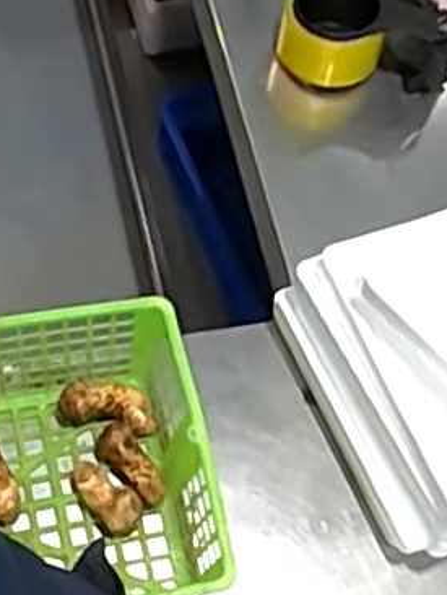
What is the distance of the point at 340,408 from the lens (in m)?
0.75

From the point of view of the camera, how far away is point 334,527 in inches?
28.72

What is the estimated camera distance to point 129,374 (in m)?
0.76

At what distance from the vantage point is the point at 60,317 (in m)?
0.67

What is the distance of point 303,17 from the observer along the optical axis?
94.3 centimetres

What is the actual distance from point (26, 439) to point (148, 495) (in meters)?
0.12

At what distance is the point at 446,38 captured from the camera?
91.9 centimetres

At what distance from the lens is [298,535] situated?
28.38 inches

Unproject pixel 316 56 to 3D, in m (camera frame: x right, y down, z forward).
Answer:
(0.083, -0.220, 0.942)

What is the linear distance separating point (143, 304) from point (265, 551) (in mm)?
213

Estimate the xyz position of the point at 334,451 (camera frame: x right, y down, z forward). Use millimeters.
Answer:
(89, 125, 760)

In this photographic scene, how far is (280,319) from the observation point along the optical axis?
0.81m

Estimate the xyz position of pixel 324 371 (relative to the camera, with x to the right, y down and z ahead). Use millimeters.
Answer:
(80, 61, 762)

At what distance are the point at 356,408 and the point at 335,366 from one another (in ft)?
0.12

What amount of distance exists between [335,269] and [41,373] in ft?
0.78

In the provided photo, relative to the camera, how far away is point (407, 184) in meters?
0.90
